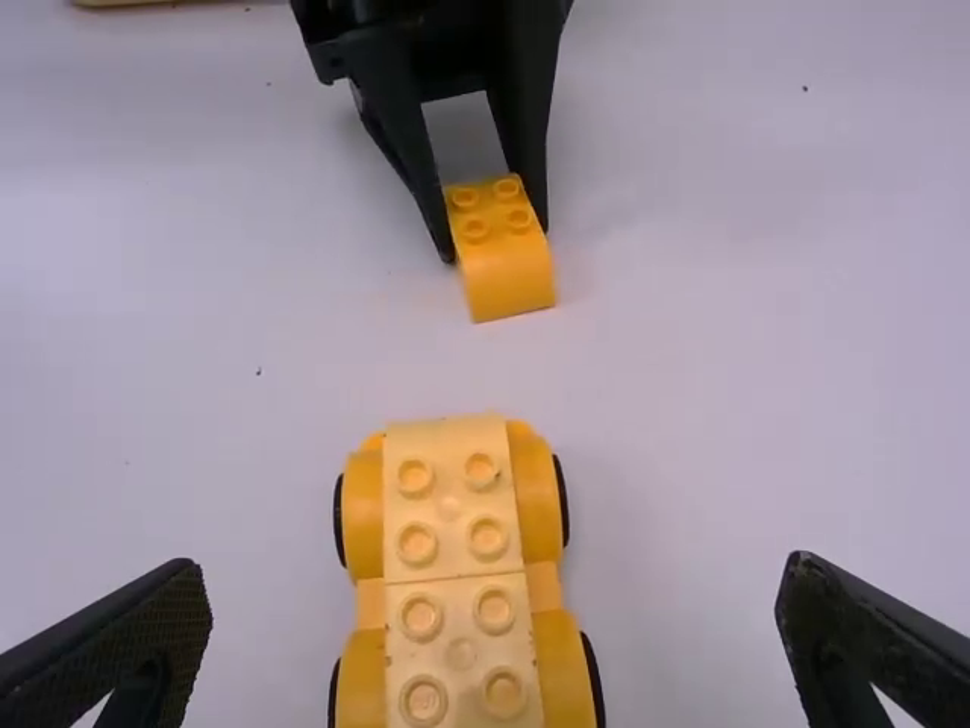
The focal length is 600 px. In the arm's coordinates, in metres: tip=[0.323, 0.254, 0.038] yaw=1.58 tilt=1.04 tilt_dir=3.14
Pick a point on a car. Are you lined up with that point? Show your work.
Car: at (455, 569)
Where the gripper would land if it went straight down: (489, 631)
Gap right in the image ≈ -0.007 m
Gap up in the image ≈ 0.013 m
Image right, in the arm's axes = (cos(yaw), sin(yaw)) = (cos(1.58), sin(1.58)) = (-0.009, 1.000)
Image up, in the arm's axes = (-sin(yaw), cos(yaw)) = (-1.000, -0.009)
Move = gap right * image right + gap up * image up = -0.007 * (-0.009, 1.000) + 0.013 * (-1.000, -0.009) = (-0.013, -0.007) m
Target = tip + move = (0.323, 0.254) + (-0.013, -0.007) = (0.310, 0.247) m
Length of the move = sqrt((-0.013)^2 + (-0.007)^2) = 0.015 m
Lined up (within 0.02 m)? 0.015 < 0.02, so yes
